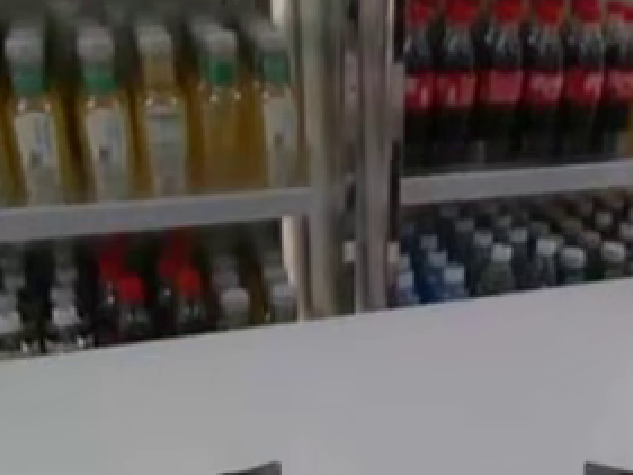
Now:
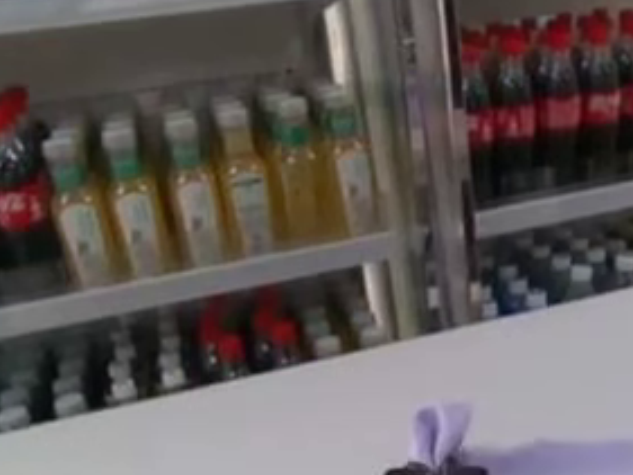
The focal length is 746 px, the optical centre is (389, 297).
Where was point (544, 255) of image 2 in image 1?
[466, 229]
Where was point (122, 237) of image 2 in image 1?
[19, 158]
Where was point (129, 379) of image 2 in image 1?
[15, 311]
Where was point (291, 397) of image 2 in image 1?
[182, 368]
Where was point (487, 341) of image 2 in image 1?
[400, 326]
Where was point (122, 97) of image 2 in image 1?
[34, 3]
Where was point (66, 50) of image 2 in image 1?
out of view
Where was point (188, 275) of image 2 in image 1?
[90, 209]
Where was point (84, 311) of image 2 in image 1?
out of view
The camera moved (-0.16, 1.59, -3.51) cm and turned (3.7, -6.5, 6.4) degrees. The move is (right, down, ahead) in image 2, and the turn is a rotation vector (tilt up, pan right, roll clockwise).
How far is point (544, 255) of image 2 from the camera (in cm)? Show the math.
In image 1: (466, 229)
Lens distortion: small
Corrected for the turn = (466, 229) rotated by (-3.7, 6.5, -6.4) degrees = (547, 264)
Parallax in y = 264 − 255 = 9 px, too small to triangulate
Depth ≈ 128.1 cm
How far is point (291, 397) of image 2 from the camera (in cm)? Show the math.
In image 1: (182, 368)
Lens distortion: small
Corrected for the turn = (182, 368) rotated by (-3.7, 6.5, -6.4) degrees = (281, 432)
Parallax in y = 432 − 397 = 35 px
Pixels from centre = 432 − 297 = 135 px
Depth = (focal length × move down − pixels from centre × move ahead) ÷ parallax = (746 × 1.59 − 135 × (-3.51)) ÷ 35 = (1186.14 − (-473.85)) ÷ 35 = 1659.99 ÷ 35 = 47.4 cm
